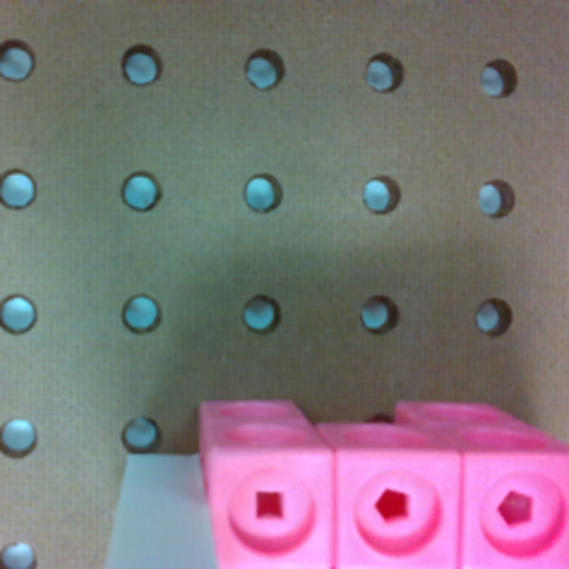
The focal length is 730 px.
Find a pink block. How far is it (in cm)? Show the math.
Pixel: (397, 474)
Edge pixels: (337, 500), (457, 500)
Size in the image = 457 - 337 = 120 px
True size: about 1.9 cm
Distance from the camera = focal length * true size / size in the image = 730 * 1.9 / 120 = 11.6 cm
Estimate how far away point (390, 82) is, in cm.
15.9
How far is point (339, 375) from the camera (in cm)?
15.8
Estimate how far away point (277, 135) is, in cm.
15.4
